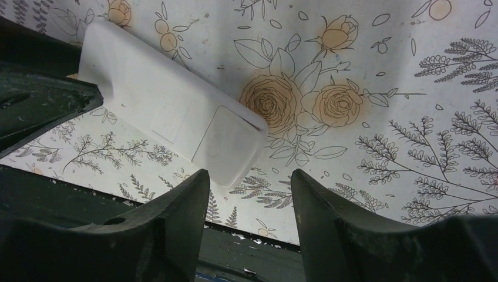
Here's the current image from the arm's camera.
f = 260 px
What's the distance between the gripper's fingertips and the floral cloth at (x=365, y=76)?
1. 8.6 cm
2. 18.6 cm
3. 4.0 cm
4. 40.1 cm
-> 1
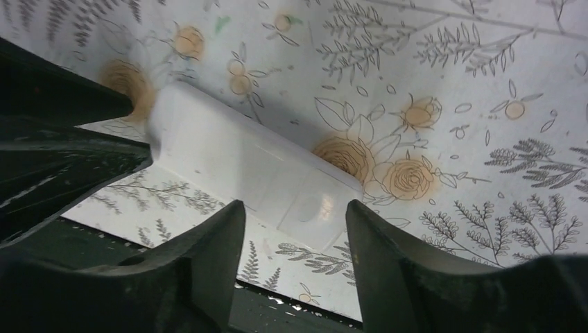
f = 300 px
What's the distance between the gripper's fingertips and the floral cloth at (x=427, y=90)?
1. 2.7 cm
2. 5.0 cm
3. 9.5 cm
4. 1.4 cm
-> 3
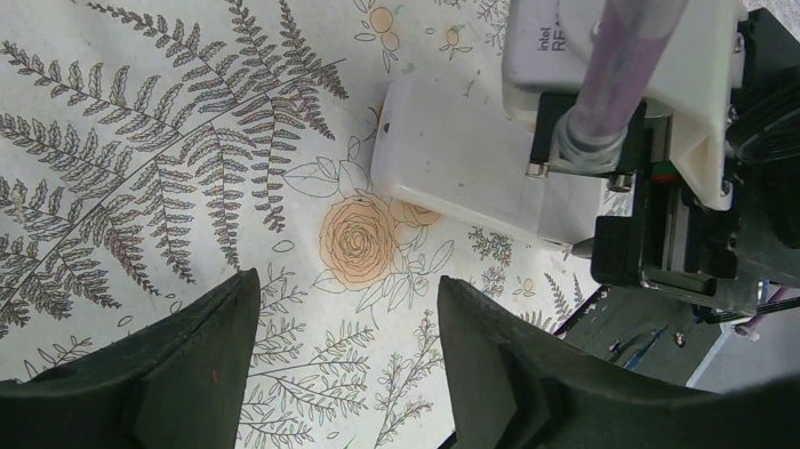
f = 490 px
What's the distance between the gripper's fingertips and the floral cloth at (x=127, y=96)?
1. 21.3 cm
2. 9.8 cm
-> 2
